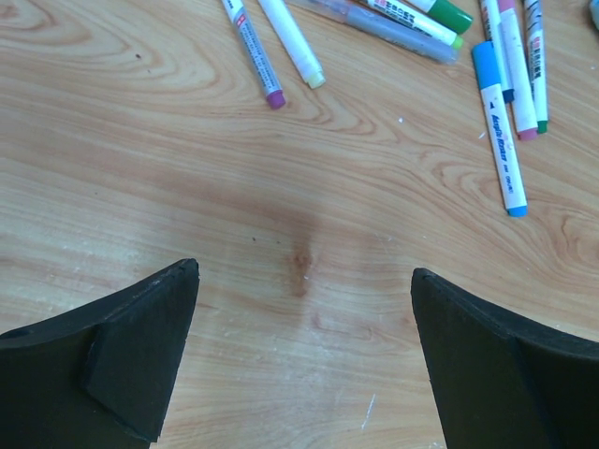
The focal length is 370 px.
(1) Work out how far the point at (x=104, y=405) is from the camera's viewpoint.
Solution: 8.2 cm.
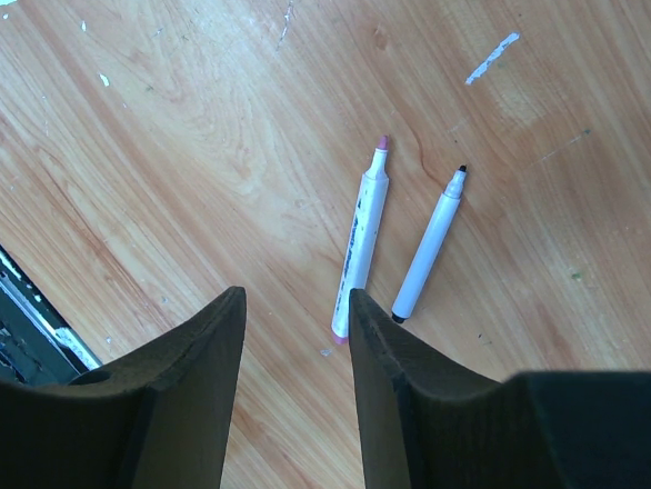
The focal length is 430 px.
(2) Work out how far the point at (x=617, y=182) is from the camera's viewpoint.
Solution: 18.9 cm.
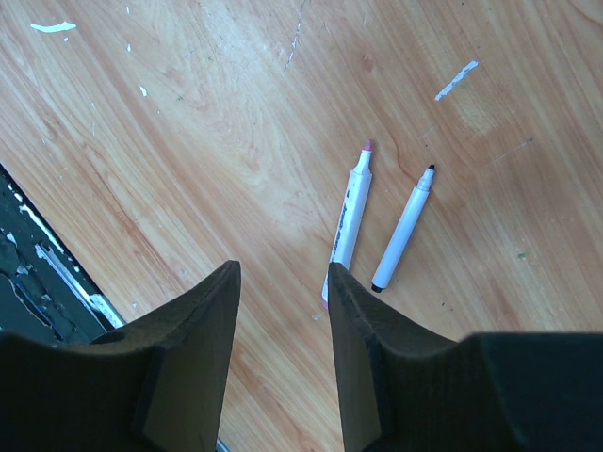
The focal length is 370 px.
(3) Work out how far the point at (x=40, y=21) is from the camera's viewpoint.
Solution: 23.4 cm.
